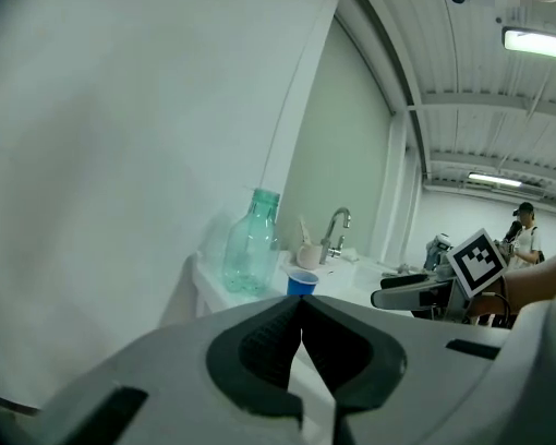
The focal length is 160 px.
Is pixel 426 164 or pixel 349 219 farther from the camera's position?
pixel 426 164

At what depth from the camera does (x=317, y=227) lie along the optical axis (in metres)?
0.930

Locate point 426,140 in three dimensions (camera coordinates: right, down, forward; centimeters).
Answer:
(252.2, -141.6, 195.9)

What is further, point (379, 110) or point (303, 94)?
point (379, 110)

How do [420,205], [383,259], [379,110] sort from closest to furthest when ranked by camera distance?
[379,110] → [383,259] → [420,205]

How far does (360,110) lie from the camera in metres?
1.062

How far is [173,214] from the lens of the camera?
36.7 centimetres

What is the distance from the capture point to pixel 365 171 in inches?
50.13

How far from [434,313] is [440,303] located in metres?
0.023

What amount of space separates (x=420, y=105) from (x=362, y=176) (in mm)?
1594

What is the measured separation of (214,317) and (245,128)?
0.472 metres

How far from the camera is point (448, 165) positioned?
2.367 meters

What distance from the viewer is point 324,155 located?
2.814 feet

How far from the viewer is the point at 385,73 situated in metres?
1.117

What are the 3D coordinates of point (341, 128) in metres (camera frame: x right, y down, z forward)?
(0.407, -0.621, 0.929)

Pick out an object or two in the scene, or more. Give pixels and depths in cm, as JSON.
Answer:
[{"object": "blue cup", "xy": [300, 283], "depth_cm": 33.6}]

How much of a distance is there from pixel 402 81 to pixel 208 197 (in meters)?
2.456

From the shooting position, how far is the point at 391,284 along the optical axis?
0.828 ft
